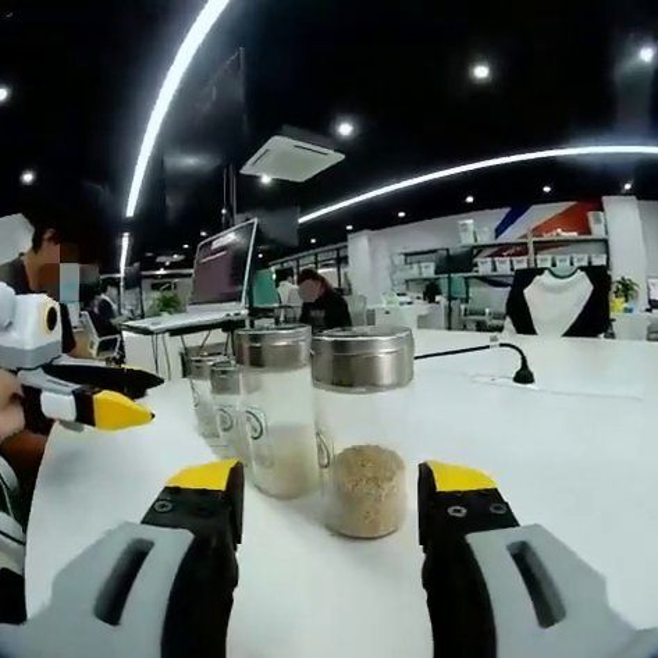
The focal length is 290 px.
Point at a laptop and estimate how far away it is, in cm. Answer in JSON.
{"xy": [224, 256], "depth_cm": 78.4}
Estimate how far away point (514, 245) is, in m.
4.219
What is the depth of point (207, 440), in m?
0.286
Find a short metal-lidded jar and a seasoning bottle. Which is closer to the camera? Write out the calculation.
Short metal-lidded jar: pixel (205, 413), depth ≈ 28.6 cm
Seasoning bottle: pixel (363, 365), depth ≈ 12.9 cm
Compare the depths: 12.9 < 28.6
Closer to the camera: seasoning bottle
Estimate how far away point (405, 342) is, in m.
0.134
